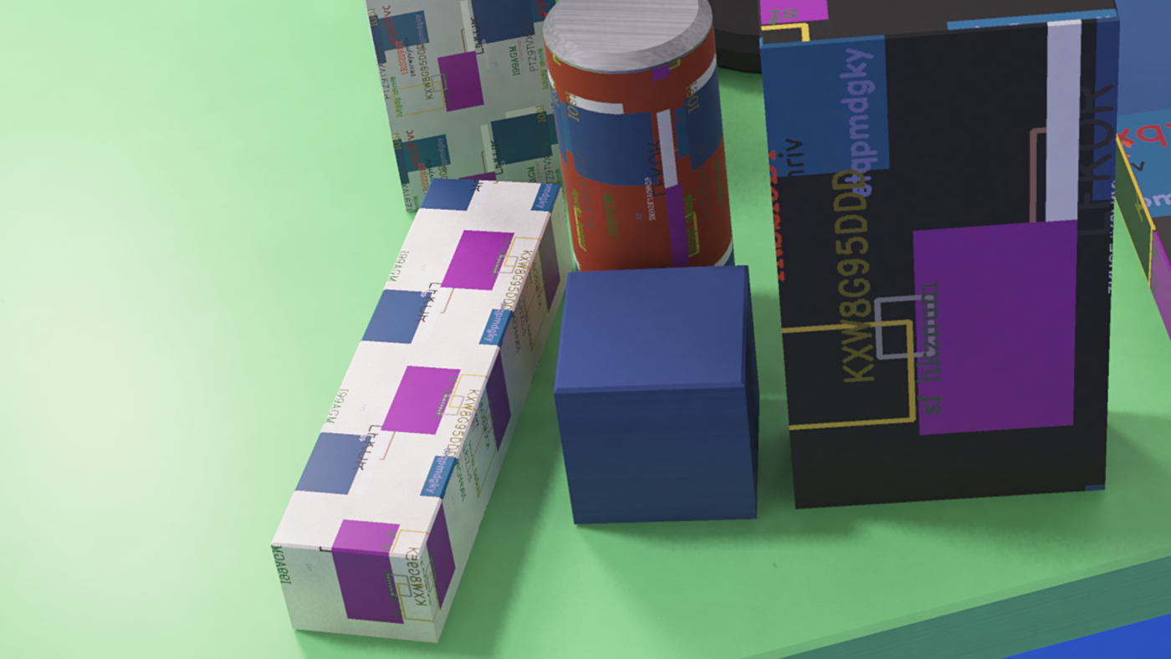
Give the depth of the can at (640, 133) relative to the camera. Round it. Around 79 cm
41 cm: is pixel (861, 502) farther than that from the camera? Yes
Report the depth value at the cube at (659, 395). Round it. Around 77 cm
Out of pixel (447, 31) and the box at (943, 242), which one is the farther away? Pixel (447, 31)
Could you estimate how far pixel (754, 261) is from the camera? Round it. Around 90 cm
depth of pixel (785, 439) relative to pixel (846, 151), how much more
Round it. Around 12 cm
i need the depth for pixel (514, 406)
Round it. Around 85 cm
